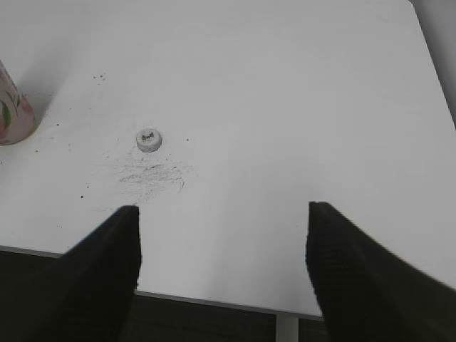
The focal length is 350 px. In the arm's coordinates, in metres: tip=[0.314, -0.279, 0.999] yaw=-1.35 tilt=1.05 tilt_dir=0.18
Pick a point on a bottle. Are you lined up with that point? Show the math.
Bottle: at (18, 120)
Spot straight below the gripper: (204, 341)
Error right in the picture ≈ -0.226 m
Error up in the picture ≈ 0.236 m
Picture right, in the arm's axes = (cos(yaw), sin(yaw)) = (cos(-1.35), sin(-1.35)) = (0.219, -0.976)
Picture up, in the arm's axes = (-sin(yaw), cos(yaw)) = (0.976, 0.219)
Move = error right * picture right + error up * picture up = -0.226 * (0.219, -0.976) + 0.236 * (0.976, 0.219) = (0.181, 0.272) m
Goal = tip + move = (0.314, -0.279) + (0.181, 0.272) = (0.495, -0.007) m
Distance to move = sqrt(0.181^2 + 0.272^2) = 0.327 m
Lined up (within 0.02 m)? 0.327 >= 0.02, so no
